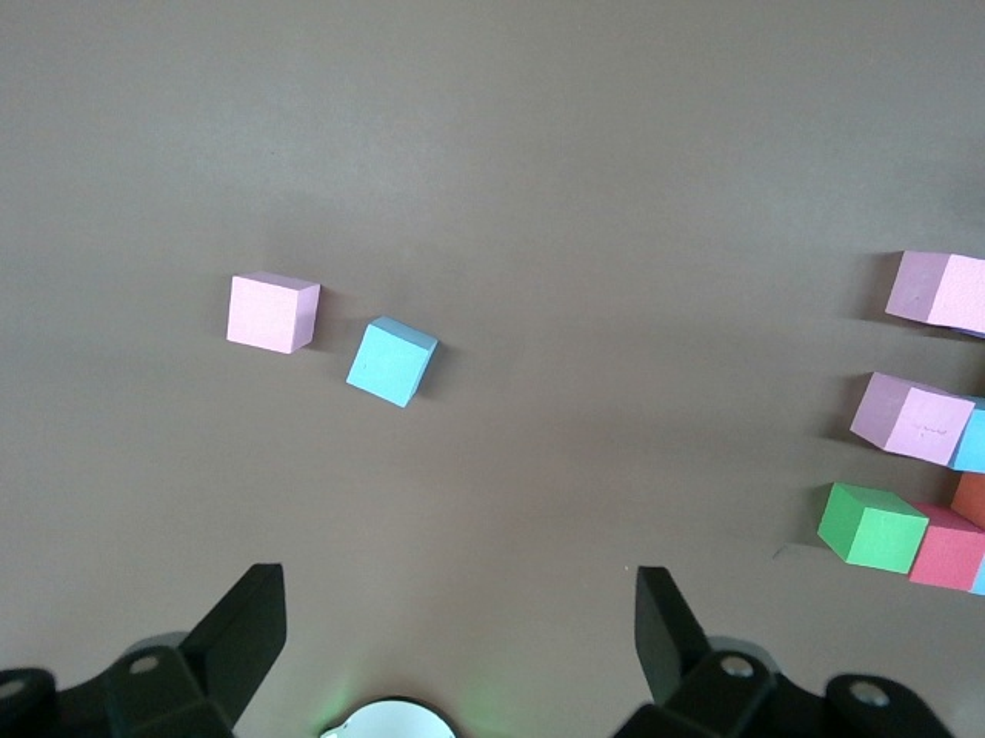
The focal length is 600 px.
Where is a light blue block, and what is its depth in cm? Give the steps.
Position in the image: (394, 349)
Opposite edges: (360, 346), (422, 374)
Size in the image = √((422 - 360)² + (374 - 346)²) = 68 px
Actual size ≈ 6.1 cm
Depth = focal length · actual size / size in the image = 600 · 6.1 / 68 = 53.8 cm
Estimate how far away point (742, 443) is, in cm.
60.7
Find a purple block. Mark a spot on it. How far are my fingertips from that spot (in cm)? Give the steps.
Where the fingertips would meet: pixel (459, 600), depth ≈ 16.4 cm
Purple block: pixel (911, 418), depth ≈ 53.4 cm
Ahead = object depth - fingertip depth = 53.4 - 16.4 = 37.0 cm
Right of the fingertips ≈ 38.5 cm
Down from the fingertips ≈ -2.3 cm
Straight-line distance = √(ahead² + right² + down²) = √(37.0² + 38.5² + (-2.3)²) = 53.4 cm
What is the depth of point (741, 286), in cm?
57.1
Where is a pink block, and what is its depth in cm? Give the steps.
Position in the image: (271, 306)
Opposite edges: (230, 306), (315, 319)
Size in the image = √((315 - 230)² + (319 - 306)²) = 86 px
Actual size ≈ 7.7 cm
Depth = focal length · actual size / size in the image = 600 · 7.7 / 86 = 53.7 cm
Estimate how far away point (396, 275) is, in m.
0.585
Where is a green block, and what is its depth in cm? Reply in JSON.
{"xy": [870, 526], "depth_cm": 56.0}
